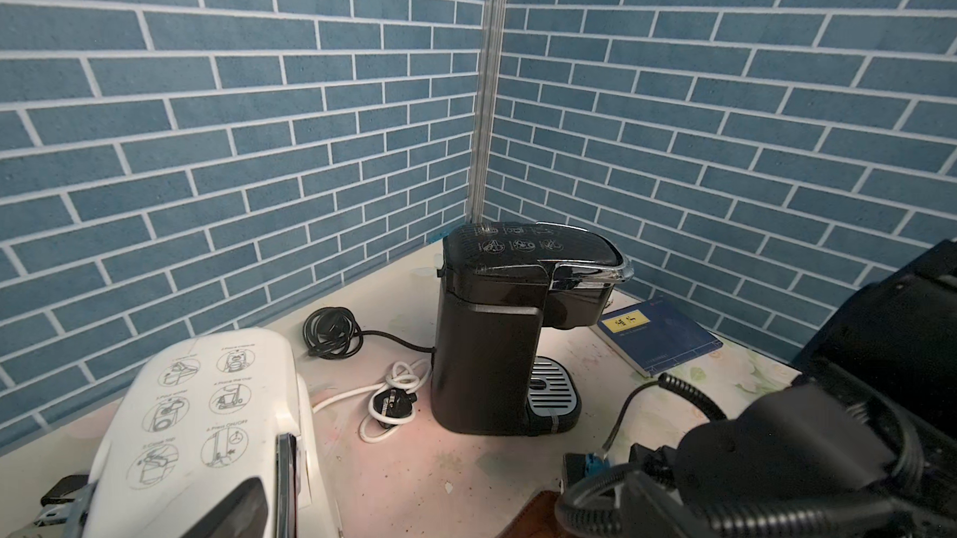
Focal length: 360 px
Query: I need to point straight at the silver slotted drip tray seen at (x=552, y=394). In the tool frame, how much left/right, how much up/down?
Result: 151 mm right, 276 mm down
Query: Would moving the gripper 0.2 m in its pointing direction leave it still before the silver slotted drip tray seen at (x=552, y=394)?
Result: yes
